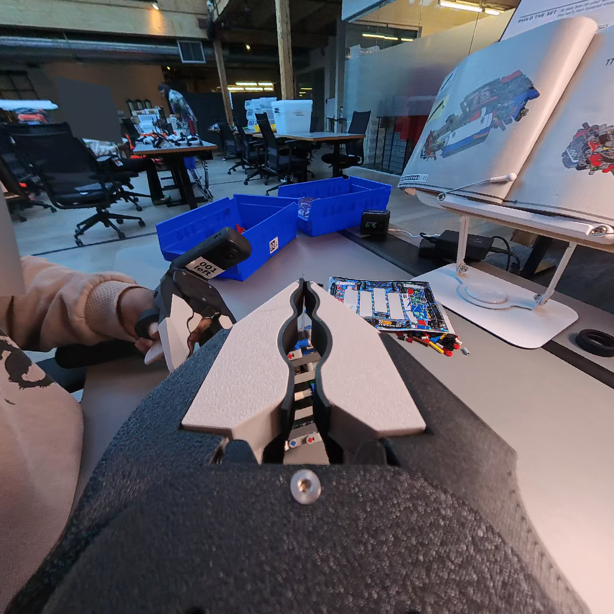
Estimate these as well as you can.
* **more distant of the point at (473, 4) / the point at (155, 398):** The point at (473, 4).
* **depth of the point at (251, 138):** 4872 mm.
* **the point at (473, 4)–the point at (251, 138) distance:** 3627 mm.
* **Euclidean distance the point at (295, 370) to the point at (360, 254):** 439 mm.
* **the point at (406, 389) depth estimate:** 74 mm.
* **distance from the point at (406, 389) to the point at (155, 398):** 70 mm.
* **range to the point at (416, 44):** 3862 mm.
